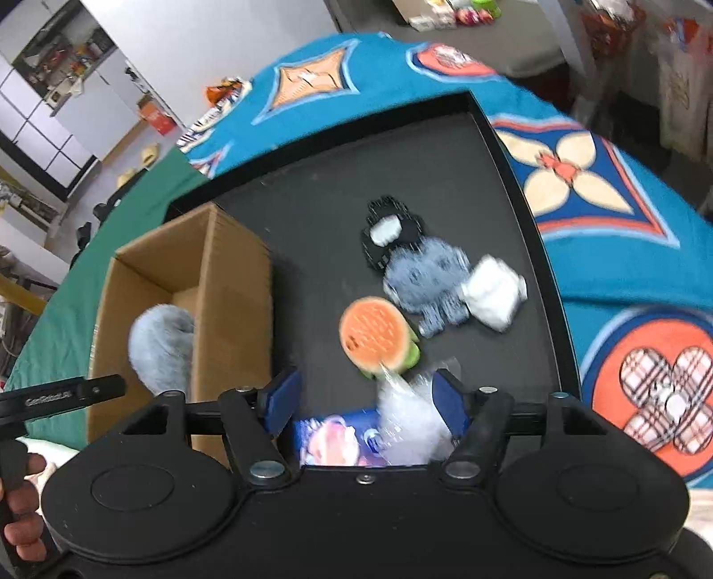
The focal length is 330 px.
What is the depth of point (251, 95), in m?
0.51
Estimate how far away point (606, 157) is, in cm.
24.0
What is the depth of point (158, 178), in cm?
50.9
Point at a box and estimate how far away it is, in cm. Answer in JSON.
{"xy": [424, 14], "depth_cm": 50.1}
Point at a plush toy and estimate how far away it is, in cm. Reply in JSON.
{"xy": [422, 280], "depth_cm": 23.8}
